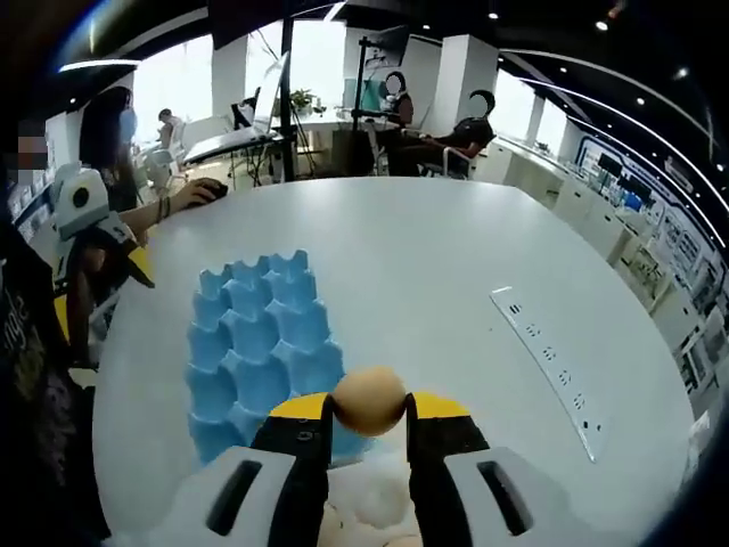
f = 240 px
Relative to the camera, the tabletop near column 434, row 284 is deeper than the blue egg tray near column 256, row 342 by 122 mm.
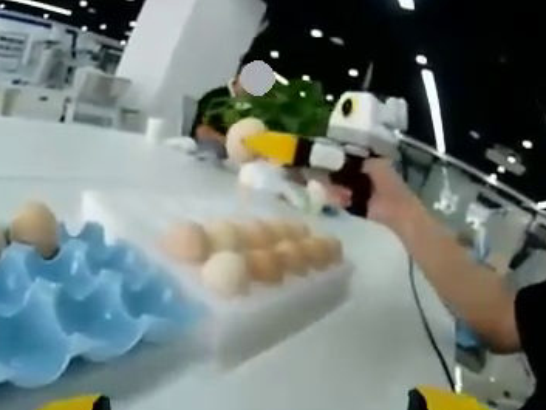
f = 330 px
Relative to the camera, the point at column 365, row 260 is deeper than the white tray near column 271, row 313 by 381 mm.
